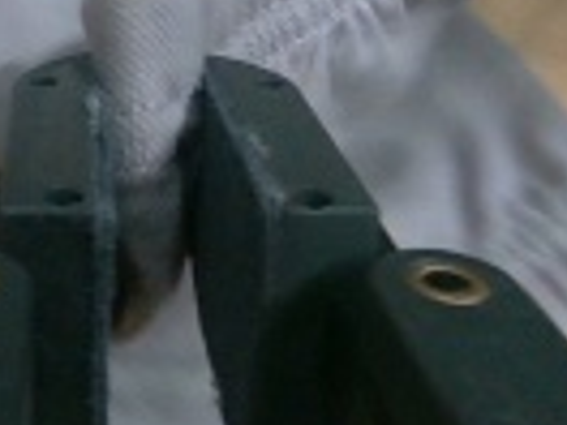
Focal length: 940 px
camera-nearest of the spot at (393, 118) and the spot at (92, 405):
the spot at (92, 405)
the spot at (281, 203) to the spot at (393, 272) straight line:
1.0 cm
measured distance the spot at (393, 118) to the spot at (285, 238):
11.9 cm
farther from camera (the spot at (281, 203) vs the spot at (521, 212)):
the spot at (521, 212)
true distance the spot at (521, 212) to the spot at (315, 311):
12.3 cm
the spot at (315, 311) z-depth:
7.9 cm
